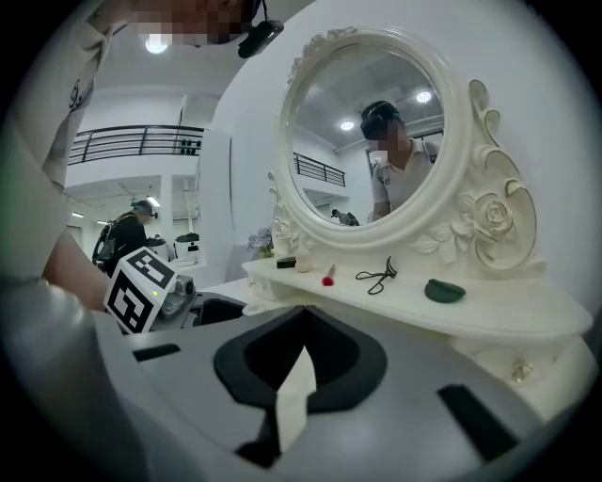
pixel (327, 317)-to-pixel (290, 234) depth gap: 14.1 inches
z offset pixel (315, 215) from pixel (394, 202): 5.3 inches
pixel (307, 142) range from camera: 16.0 inches
pixel (283, 252) depth (from camera): 19.1 inches
pixel (344, 249) distance from viewpoint: 11.9 inches
